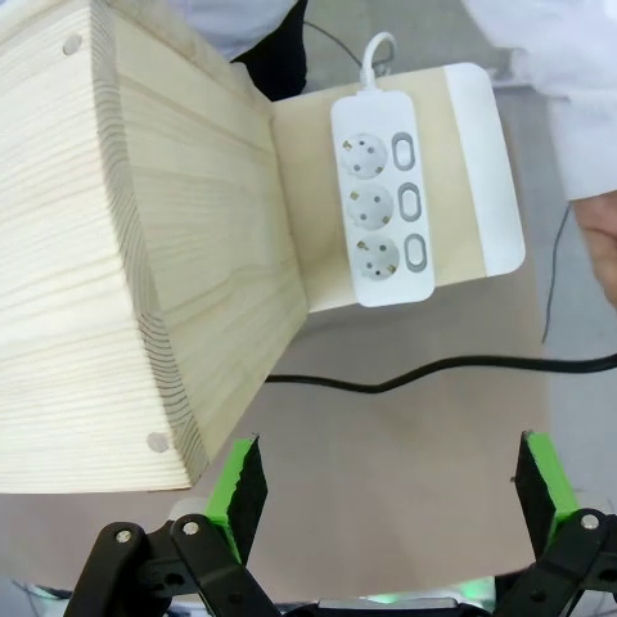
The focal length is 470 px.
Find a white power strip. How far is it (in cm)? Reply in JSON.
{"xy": [373, 121], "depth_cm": 35.8}
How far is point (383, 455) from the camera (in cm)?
51.9
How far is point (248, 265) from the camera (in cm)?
26.6
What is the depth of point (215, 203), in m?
0.22
